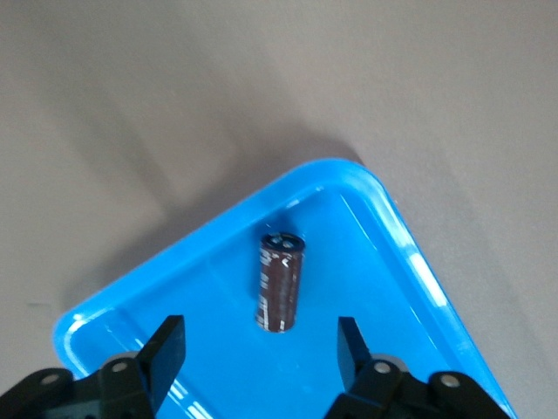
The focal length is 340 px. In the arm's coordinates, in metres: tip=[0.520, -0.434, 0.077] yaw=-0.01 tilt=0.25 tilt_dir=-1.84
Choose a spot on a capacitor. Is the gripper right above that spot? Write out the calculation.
Capacitor: pixel (280, 282)
Where the gripper would land: (270, 285)
Offset right in the image ≈ 0.007 m
Offset up in the image ≈ 0.002 m
Image right, in the arm's axes = (cos(yaw), sin(yaw)) = (cos(-0.01), sin(-0.01)) = (1.000, -0.010)
Image up, in the arm's axes = (-sin(yaw), cos(yaw)) = (0.010, 1.000)
Move = offset right × image right + offset up × image up = 0.007 × (1.000, -0.010) + 0.002 × (0.010, 1.000) = (0.007, 0.002) m
Target = tip + move = (0.520, -0.434) + (0.007, 0.002) = (0.527, -0.432) m
Distance to move = √(0.007² + 0.002²) = 0.007 m
Lined up (within 0.02 m)? 0.007 < 0.02, so yes
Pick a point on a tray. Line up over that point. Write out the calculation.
Tray: pixel (410, 262)
Where the gripper would land: (270, 285)
Offset right in the image ≈ 0.084 m
Offset up in the image ≈ 0.019 m
Image right, in the arm's axes = (cos(yaw), sin(yaw)) = (cos(-0.01), sin(-0.01)) = (1.000, -0.010)
Image up, in the arm's axes = (-sin(yaw), cos(yaw)) = (0.010, 1.000)
Move = offset right × image right + offset up × image up = 0.084 × (1.000, -0.010) + 0.019 × (0.010, 1.000) = (0.084, 0.018) m
Target = tip + move = (0.520, -0.434) + (0.084, 0.018) = (0.604, -0.416) m
Distance to move = √(0.084² + 0.018²) = 0.086 m
Lined up before moving (within 0.02 m)? 0.086 ≥ 0.02, so no
